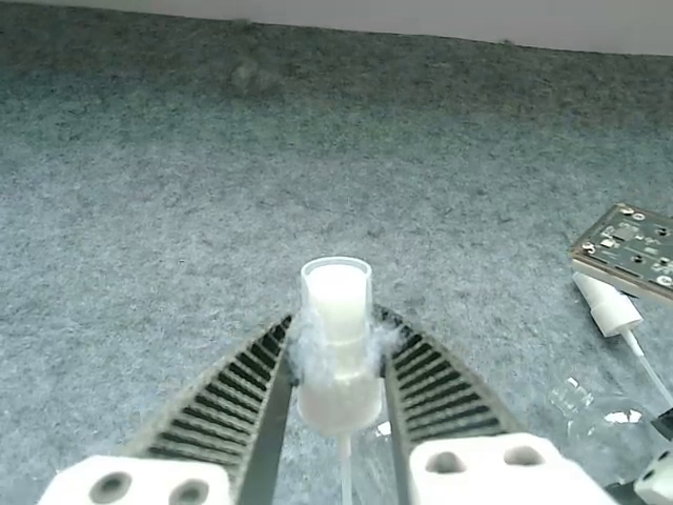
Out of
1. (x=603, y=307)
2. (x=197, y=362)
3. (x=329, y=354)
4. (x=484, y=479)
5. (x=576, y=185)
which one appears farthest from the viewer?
(x=576, y=185)

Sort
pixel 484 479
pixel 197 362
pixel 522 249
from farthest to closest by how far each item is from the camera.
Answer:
pixel 522 249, pixel 197 362, pixel 484 479

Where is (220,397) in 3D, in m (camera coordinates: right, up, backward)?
(-0.024, -0.030, -0.099)

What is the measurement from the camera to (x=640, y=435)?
253 millimetres

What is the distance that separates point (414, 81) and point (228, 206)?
0.202 meters

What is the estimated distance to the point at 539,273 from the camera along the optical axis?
305mm

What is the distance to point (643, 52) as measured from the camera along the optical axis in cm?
46.4

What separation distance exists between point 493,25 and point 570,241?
0.756 feet

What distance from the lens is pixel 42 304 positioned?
10.12 inches

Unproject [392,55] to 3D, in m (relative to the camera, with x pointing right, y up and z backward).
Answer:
(0.050, 0.172, -0.419)

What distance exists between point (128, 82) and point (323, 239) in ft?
0.661

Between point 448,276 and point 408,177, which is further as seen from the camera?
point 408,177

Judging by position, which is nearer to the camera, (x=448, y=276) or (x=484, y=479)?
(x=484, y=479)

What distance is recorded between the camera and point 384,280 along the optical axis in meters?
0.289

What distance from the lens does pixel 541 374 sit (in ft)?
0.874

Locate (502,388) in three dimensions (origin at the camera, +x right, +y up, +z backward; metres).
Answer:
(0.090, -0.075, -0.259)

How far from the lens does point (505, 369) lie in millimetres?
266

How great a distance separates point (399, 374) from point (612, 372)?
0.725 ft

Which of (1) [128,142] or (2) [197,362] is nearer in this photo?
(2) [197,362]

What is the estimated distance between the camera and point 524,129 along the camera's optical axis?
38.3cm

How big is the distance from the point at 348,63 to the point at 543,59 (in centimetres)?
18.5

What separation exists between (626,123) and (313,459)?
0.373 meters

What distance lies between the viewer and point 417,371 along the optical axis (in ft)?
0.351
